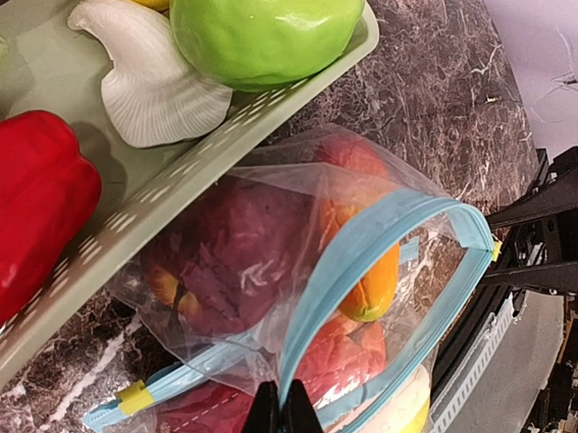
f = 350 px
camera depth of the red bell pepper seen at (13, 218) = 86 millimeters
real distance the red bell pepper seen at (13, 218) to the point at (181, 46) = 90 millimeters
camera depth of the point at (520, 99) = 503 millimeters
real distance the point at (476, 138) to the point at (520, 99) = 248 millimeters
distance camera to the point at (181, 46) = 124 millimeters
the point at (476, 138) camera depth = 377 millimeters
